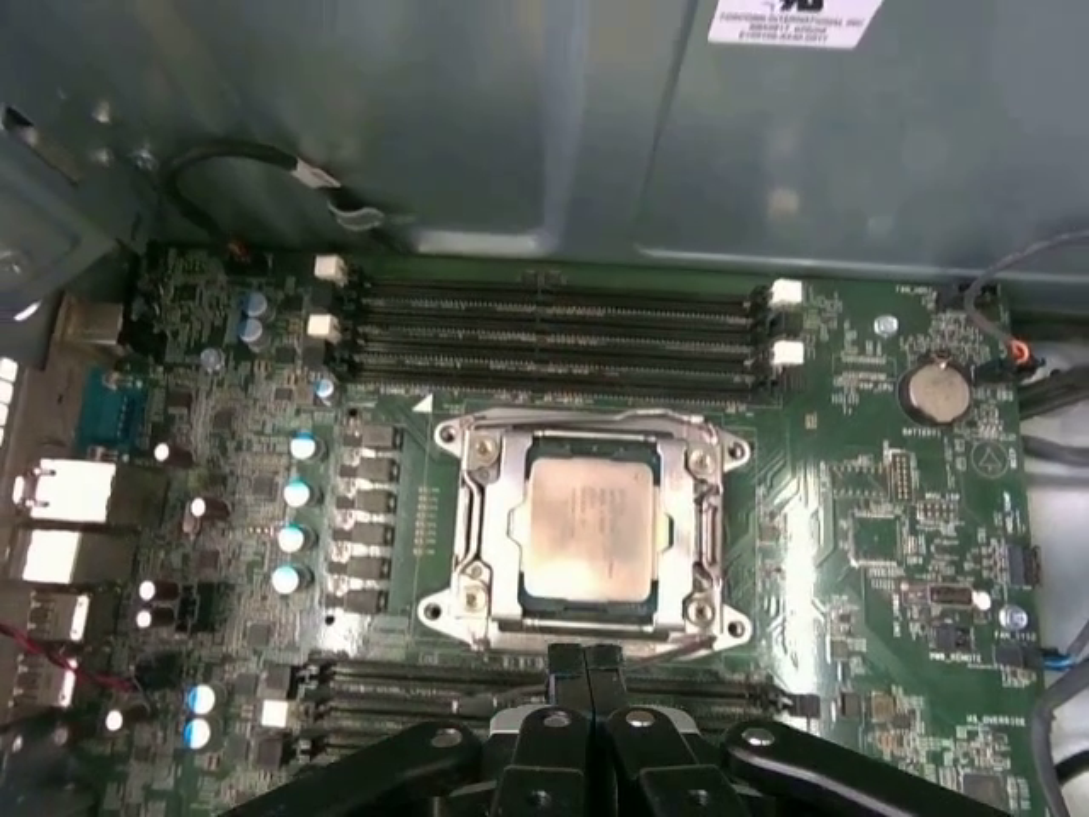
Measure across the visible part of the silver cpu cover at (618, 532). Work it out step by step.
Physical size ≈ 8.2 cm
Opposite edges: (456, 531), (721, 534)
Size in pixels = sqrt((721 - 456)^2 + (534 - 531)^2) = 265 px
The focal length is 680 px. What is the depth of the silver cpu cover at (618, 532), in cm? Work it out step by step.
Distance from the camera = focal length * physical size / size in pixels = 680 * 8.2 / 265 = 21.0 cm
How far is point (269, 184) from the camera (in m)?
0.199
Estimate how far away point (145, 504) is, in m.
0.207
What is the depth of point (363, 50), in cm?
14.7
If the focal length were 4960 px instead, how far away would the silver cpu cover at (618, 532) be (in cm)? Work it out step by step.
Distance from the camera = focal length * physical size / size in pixels = 4960 * 8.2 / 265 = 153.5 cm
